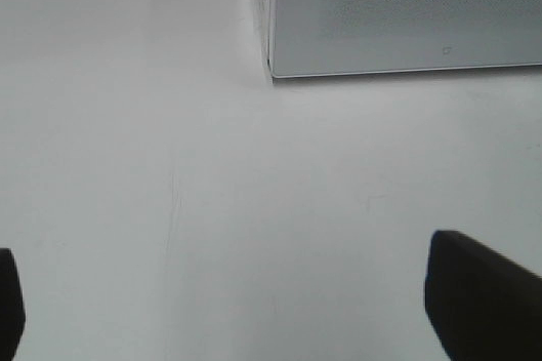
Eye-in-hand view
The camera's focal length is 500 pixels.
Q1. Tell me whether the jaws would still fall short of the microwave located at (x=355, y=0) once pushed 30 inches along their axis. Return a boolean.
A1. false

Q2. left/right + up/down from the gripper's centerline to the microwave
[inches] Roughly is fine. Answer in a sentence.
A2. In the wrist camera view, aligning the jaws with the microwave takes a move of 5 inches right and 1 inch up.

